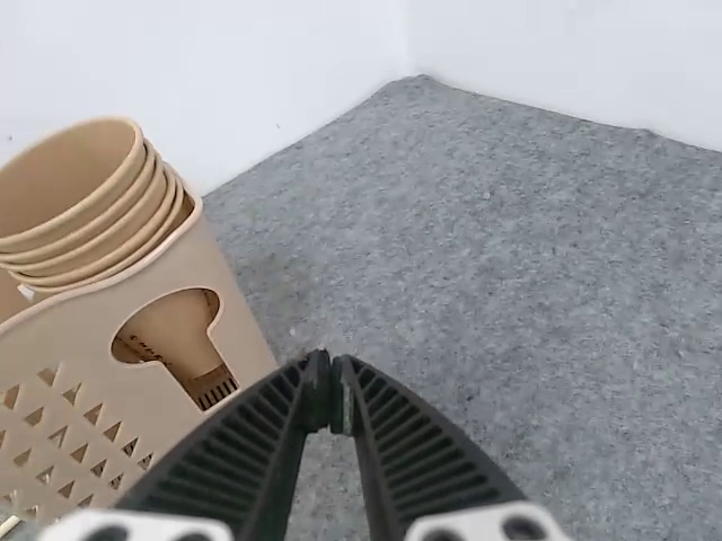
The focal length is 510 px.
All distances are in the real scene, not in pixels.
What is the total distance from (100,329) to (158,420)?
6.5cm

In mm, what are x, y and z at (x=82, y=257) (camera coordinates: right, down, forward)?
(-108, -5, 190)

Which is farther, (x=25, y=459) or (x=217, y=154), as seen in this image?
(x=217, y=154)

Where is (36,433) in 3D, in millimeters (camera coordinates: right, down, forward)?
(-139, 67, 211)

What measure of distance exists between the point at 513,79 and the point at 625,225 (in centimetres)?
23.5

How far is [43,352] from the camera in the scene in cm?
19.4

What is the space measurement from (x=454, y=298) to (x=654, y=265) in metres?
0.132

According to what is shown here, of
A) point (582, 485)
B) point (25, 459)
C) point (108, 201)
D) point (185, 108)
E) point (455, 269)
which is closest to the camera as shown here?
point (108, 201)

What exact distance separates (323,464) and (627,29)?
40.8cm

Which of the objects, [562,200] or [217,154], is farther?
[217,154]

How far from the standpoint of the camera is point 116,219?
0.192m

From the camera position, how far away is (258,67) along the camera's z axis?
51.5cm

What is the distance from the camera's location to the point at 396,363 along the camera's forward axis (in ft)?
1.065

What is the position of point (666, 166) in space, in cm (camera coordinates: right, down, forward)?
(23.1, -8.3, 40.2)

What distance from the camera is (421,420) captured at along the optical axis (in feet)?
0.334

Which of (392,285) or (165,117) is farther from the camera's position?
(165,117)

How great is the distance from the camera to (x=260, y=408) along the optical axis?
106 millimetres

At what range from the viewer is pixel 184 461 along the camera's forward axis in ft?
0.287

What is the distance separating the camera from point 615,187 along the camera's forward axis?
397 mm

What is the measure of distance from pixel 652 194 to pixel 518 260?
0.389ft

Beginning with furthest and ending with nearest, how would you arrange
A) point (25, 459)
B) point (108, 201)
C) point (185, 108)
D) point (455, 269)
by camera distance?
point (185, 108) > point (455, 269) > point (25, 459) > point (108, 201)

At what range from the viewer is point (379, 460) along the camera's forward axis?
0.300ft

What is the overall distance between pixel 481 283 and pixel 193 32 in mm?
344
